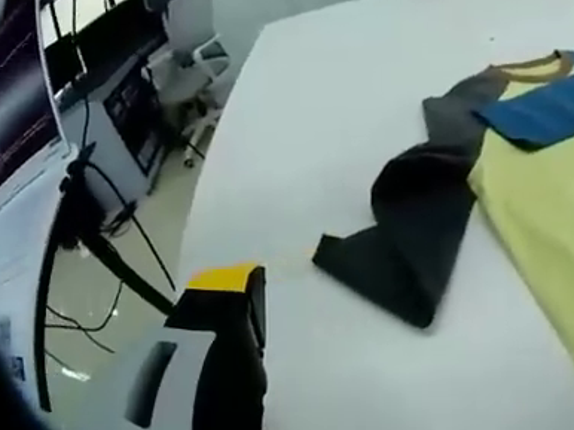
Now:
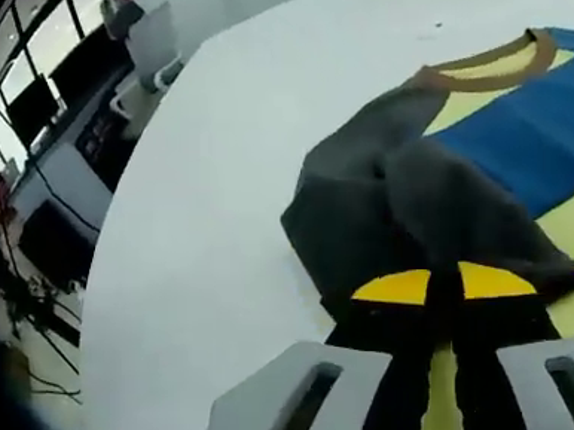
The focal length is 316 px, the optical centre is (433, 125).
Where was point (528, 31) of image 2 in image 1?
[556, 51]
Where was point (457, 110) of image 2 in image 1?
[515, 91]
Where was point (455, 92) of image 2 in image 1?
[512, 81]
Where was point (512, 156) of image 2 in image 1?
[548, 114]
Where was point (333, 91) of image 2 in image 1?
[427, 73]
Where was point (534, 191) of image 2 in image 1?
[560, 129]
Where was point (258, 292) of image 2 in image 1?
hidden
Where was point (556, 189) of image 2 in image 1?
[571, 130]
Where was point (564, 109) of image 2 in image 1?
out of view
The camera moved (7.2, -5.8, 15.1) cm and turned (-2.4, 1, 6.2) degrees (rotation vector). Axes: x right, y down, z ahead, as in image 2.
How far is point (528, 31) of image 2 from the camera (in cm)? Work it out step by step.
Same point in image 1: (556, 51)
Lens distortion: too large to triangulate
Depth by eye ≈ 31.0 cm
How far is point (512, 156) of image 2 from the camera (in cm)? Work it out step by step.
Same point in image 1: (548, 114)
Lens distortion: small
Corrected for the turn = (548, 114) rotated by (2.4, -1, -6.2) degrees = (540, 89)
Parallax in y = 89 - 156 = -67 px
Pixels from centre = 89 - 125 = -36 px
Depth = (focal length × move down - pixels from centre × move ahead) / parallax = (316 × (-5.8) - (-36) × 15.1) / (-67) = (-1832.8 - (-543.6)) / (-67) = -1289.2 / (-67) = 19.2 cm
